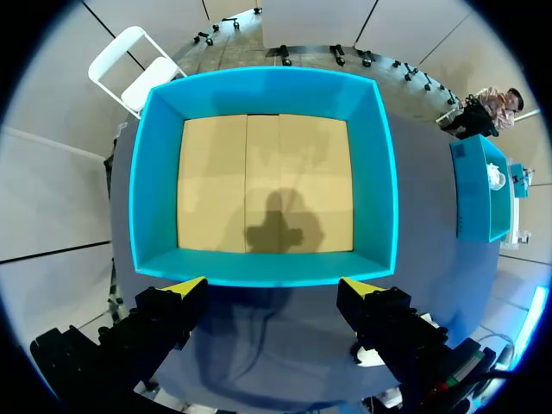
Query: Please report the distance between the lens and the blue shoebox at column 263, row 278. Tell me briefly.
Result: About 0.214 m.
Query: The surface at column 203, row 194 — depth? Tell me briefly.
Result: Approximately 0.337 m.
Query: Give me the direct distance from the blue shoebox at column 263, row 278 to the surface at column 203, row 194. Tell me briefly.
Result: It's about 0.210 m.
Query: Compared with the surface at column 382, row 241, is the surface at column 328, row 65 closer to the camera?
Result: no
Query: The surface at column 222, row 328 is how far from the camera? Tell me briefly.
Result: 0.343 m from the camera.
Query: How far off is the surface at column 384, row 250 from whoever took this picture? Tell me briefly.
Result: About 0.225 m from the camera.
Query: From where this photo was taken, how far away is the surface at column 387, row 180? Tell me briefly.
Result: The camera is 0.215 m from the surface at column 387, row 180.
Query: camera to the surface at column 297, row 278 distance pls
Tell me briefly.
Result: It's about 0.213 m away.
